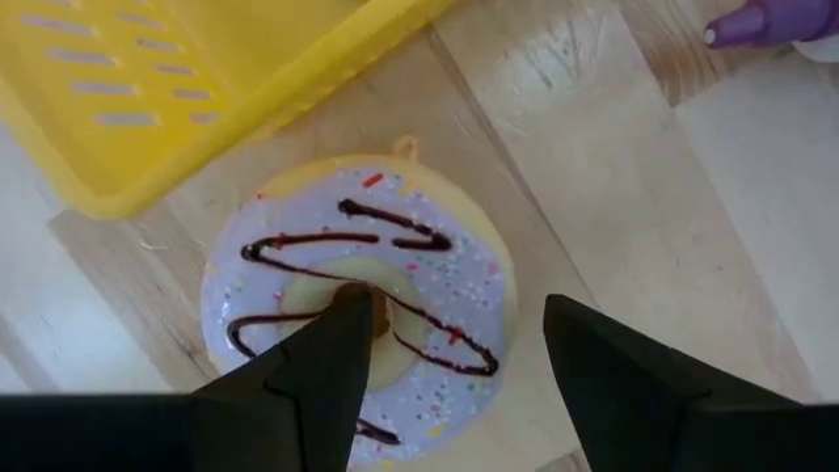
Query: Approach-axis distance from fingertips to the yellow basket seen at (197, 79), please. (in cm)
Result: 3.0 cm
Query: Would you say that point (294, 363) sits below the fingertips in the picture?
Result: Yes
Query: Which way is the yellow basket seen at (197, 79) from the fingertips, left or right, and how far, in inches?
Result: 2.9 in left
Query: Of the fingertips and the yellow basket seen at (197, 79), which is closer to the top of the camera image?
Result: The yellow basket seen at (197, 79)
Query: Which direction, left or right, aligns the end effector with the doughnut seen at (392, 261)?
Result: Left
